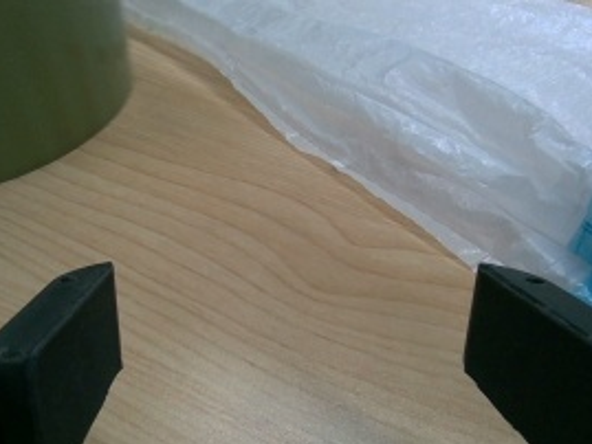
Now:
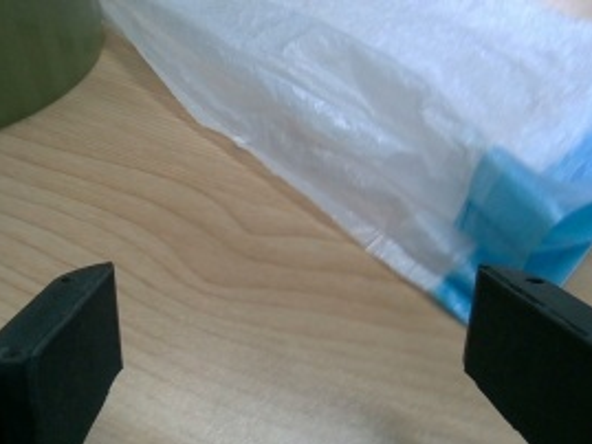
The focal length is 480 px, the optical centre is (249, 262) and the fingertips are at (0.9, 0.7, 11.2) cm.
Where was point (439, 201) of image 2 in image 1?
[550, 223]
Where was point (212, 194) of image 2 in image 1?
[316, 207]
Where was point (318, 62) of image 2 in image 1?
[419, 89]
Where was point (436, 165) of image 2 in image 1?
[547, 188]
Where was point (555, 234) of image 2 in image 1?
out of view
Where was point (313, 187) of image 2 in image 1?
[416, 209]
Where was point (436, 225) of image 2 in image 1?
[549, 247]
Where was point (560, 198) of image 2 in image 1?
out of view
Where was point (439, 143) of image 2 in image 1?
[550, 167]
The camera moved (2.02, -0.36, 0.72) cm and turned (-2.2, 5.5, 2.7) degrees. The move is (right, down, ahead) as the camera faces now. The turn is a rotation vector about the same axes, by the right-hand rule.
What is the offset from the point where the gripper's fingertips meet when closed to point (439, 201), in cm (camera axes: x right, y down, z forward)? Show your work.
In image 1: (550, 223)
Lens distortion: small
Without the rotation = (550, 223) rotated by (2.2, -5.5, -2.7) degrees = (488, 194)
Shift in x = 488 - 439 = 49 px
Pixels from centre = 488 - 249 = 239 px
Depth = (focal length * move right - pixels from centre * move ahead) / shift = (480 * 2.02 - 239 * 0.72) / 49 = (969.6 - 172.08) / 49 = 797.52 / 49 = 16.3 cm
Right of the camera = (x - centre x) * depth / focal length = (439 - 249) * 16.3 / 480 = 6.5 cm
Down from the camera = (y - centre y) * depth / focal length = (201 - 262) * 16.3 / 480 = -2.1 cm
From the fingertips = (right, down, depth) - fingertips = (6.5, -2.1, 16.3) - (0.9, 0.7, 11.2) = (5.6, -2.8, 5.1) cm
Would closing now pinch that exact spot? no
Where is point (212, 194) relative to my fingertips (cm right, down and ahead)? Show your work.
In image 1: (316, 207)
Lens distortion: small
Without the rotation = (316, 207) rotated by (2.2, -5.5, -2.7) degrees = (267, 187)
Shift in x = 267 - 212 = 55 px
Pixels from centre = 267 - 249 = 18 px
Depth = (focal length * move right - pixels from centre * move ahead) / shift = (480 * 2.02 - 18 * 0.72) / 55 = (969.6 - 12.96) / 55 = 956.64 / 55 = 17.4 cm
Right of the camera = (x - centre x) * depth / focal length = (212 - 249) * 17.4 / 480 = -1.3 cm
Down from the camera = (y - centre y) * depth / focal length = (194 - 262) * 17.4 / 480 = -2.5 cm
From the fingertips = (right, down, depth) - fingertips = (-1.3, -2.5, 17.4) - (0.9, 0.7, 11.2) = (-2.2, -3.2, 6.2) cm
Would closing now pinch that exact spot? no
